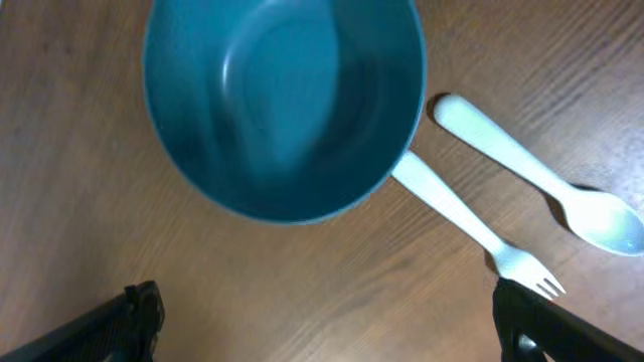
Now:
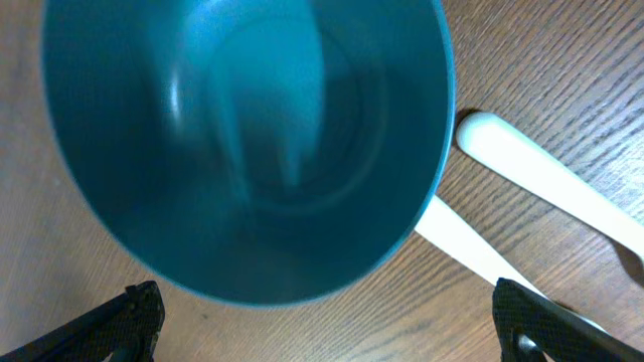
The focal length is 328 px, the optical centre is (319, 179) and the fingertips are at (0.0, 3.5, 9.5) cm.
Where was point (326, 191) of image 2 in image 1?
[335, 152]
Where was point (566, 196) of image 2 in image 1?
[512, 160]
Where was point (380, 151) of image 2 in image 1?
[378, 121]
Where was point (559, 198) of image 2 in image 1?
[507, 161]
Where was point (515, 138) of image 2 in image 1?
[476, 115]
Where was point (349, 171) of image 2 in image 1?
[353, 137]
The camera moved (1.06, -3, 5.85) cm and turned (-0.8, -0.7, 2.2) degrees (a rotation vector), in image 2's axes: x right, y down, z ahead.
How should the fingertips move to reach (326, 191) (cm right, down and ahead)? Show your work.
In image 1: (335, 152)
Lens distortion: small
Without the rotation = (335, 152) rotated by (0.8, 0.7, -2.2) degrees = (338, 147)
Parallax in y = 147 − 191 = -44 px
Pixels from centre = 147 − 179 = -32 px
Depth = (focal length × move down − pixels from centre × move ahead) ÷ parallax = (328 × (-3) − (-32) × 5.85) ÷ (-44) = (-984 − (-187.2)) ÷ (-44) = -796.8 ÷ (-44) = 18.1 cm
Right of the camera = (x − centre x) × depth ÷ focal length = (326 − 319) × 18.1 ÷ 328 = 0.4 cm
Down from the camera = (y − centre y) × depth ÷ focal length = (191 − 179) × 18.1 ÷ 328 = 0.7 cm
From the fingertips = (right, down, depth) − fingertips = (0.4, 0.7, 18.1) − (0.0, 3.5, 9.5) = (0.4, -2.8, 8.6) cm
Would closing now pinch that exact spot? no
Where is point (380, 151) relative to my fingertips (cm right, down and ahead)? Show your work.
In image 1: (378, 121)
Lens distortion: small
Without the rotation = (378, 121) rotated by (0.8, 0.7, -2.2) degrees = (380, 114)
Parallax in y = 114 − 151 = -37 px
Pixels from centre = 114 − 179 = -65 px
Depth = (focal length × move down − pixels from centre × move ahead) ÷ parallax = (328 × (-3) − (-65) × 5.85) ÷ (-37) = (-984 − (-380.25)) ÷ (-37) = -603.75 ÷ (-37) = 16.3 cm
Right of the camera = (x − centre x) × depth ÷ focal length = (380 − 319) × 16.3 ÷ 328 = 3.0 cm
Down from the camera = (y − centre y) × depth ÷ focal length = (151 − 179) × 16.3 ÷ 328 = -1.4 cm
From the fingertips = (right, down, depth) − fingertips = (3.0, -1.4, 16.3) − (0.0, 3.5, 9.5) = (3.0, -4.9, 6.8) cm
Would closing now pinch that exact spot? no
